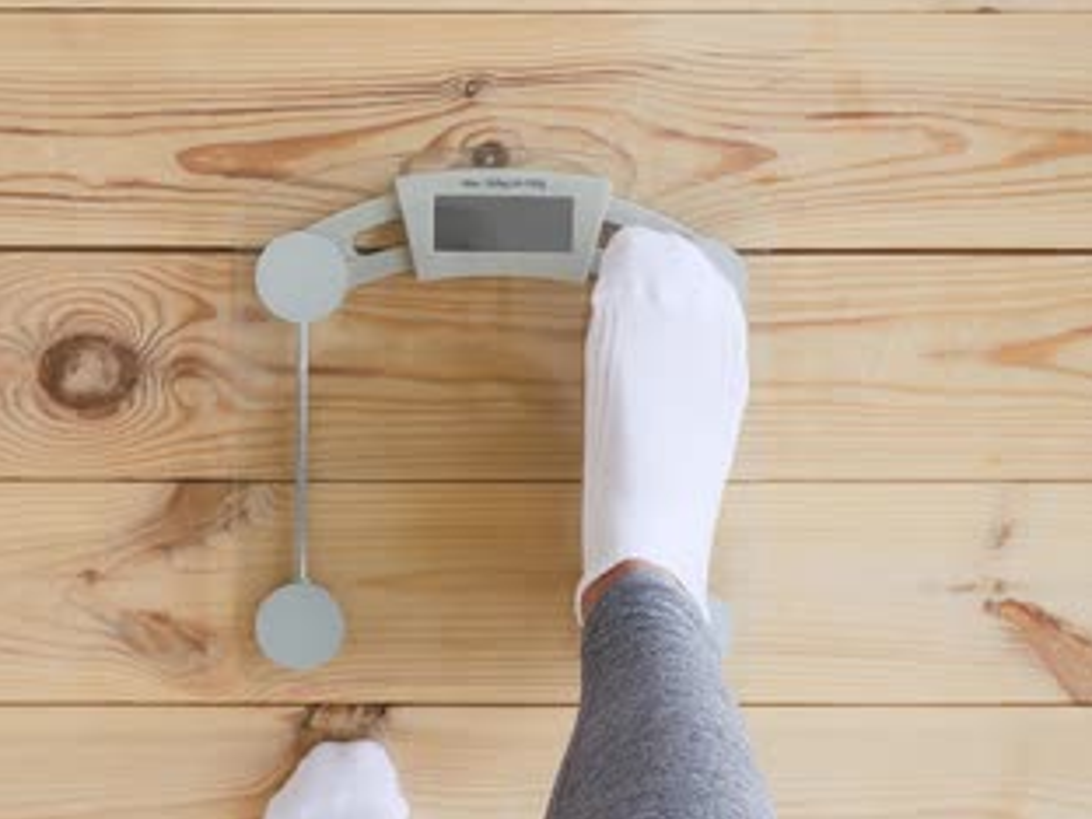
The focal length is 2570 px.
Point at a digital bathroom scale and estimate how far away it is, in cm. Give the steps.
Location: (432, 253)
Edge pixels: (257, 635), (530, 173)
Span in the image = sqrt((530 - 257)**2 + (635 - 173)**2) = 537 px
Physical span ~ 32.0 cm
Depth = focal length * physical span / span in the image = 2570 * 32.0 / 537 = 153.1 cm
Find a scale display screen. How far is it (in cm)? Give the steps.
Location: (505, 222)
Edge pixels: (435, 218), (572, 225)
Span in the image = sqrt((572 - 435)**2 + (225 - 218)**2) = 137 px
Physical span ~ 8.2 cm
Depth = focal length * physical span / span in the image = 2570 * 8.2 / 137 = 153.8 cm
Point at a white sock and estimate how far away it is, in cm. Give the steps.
Location: (659, 407)
Edge pixels: (652, 561), (670, 236)
Span in the image = sqrt((670 - 652)**2 + (561 - 236)**2) = 325 px
Physical span ~ 19.4 cm
Depth = focal length * physical span / span in the image = 2570 * 19.4 / 325 = 153.4 cm
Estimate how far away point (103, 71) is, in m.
1.537
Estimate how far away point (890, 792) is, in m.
1.612
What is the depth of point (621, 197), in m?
1.557
